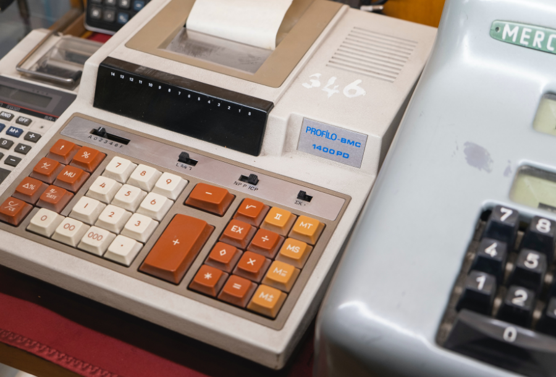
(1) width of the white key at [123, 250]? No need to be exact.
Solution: Approximately 19 mm.
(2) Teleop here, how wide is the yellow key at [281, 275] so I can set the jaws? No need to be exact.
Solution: Approximately 18 mm.
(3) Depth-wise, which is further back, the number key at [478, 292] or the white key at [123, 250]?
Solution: The white key.
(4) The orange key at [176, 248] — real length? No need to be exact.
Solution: Approximately 46 mm.
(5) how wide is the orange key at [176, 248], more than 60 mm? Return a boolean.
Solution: False
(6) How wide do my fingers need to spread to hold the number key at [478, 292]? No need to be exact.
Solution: Approximately 16 mm.
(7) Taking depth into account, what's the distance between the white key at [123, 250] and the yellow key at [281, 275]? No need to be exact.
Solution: Approximately 102 mm.
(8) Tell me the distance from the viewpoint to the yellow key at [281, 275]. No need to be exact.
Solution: Approximately 487 mm.
